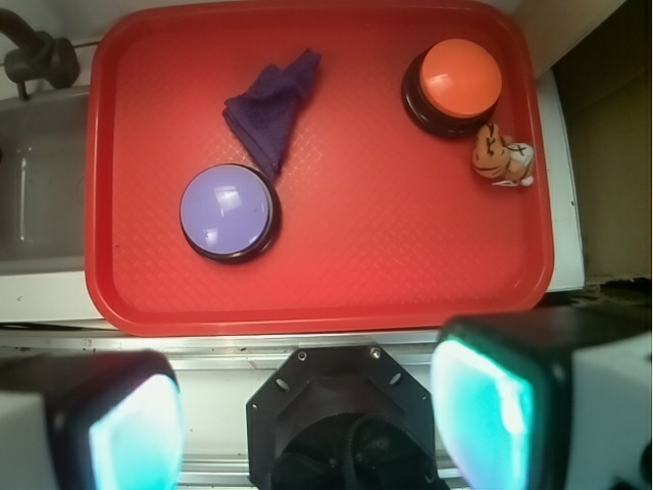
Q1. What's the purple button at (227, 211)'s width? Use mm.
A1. Maybe 78 mm.

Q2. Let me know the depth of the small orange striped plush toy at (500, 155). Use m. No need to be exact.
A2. Estimated at 0.27 m.

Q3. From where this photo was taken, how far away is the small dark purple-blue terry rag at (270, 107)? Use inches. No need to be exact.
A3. Estimated at 11 in.

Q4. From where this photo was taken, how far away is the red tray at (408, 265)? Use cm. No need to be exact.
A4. Approximately 30 cm.

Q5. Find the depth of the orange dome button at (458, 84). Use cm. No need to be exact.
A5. Approximately 27 cm.

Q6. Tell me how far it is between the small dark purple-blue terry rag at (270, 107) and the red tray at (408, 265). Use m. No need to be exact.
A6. I get 0.18 m.

